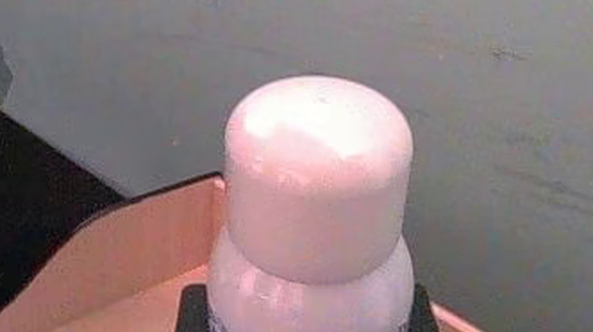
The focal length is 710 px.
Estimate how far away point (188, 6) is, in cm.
54.1
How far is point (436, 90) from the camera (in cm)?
39.1
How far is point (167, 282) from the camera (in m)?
0.394
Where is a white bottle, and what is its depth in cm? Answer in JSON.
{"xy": [308, 275], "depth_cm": 11.9}
